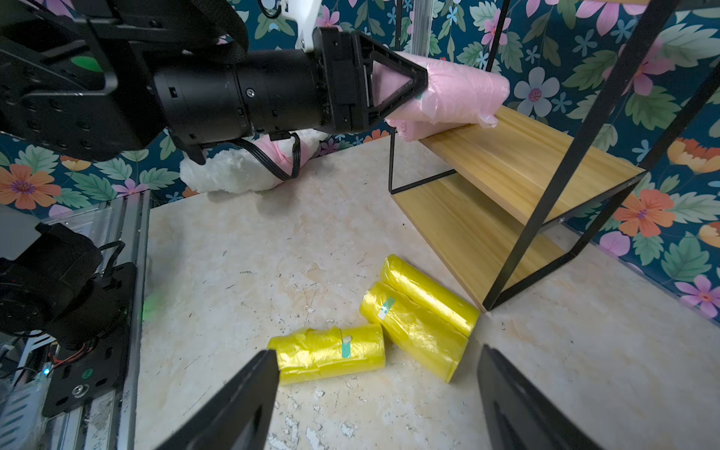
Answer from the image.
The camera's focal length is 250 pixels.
From the camera's view, relative to the yellow roll @ column 336, row 352, the pink trash-bag roll @ column 466, row 92 is on the right.
the on-screen vertical direction for getting the pink trash-bag roll @ column 466, row 92 to the yellow roll @ column 336, row 352 is down
